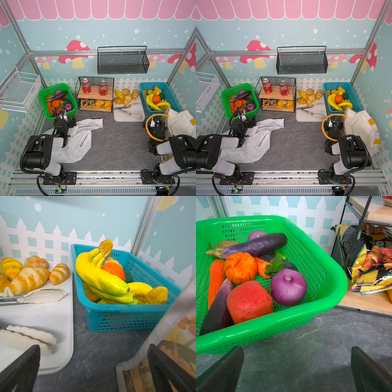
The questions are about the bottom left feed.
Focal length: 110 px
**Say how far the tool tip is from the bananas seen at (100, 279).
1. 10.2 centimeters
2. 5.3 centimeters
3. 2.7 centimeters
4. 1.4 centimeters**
1.

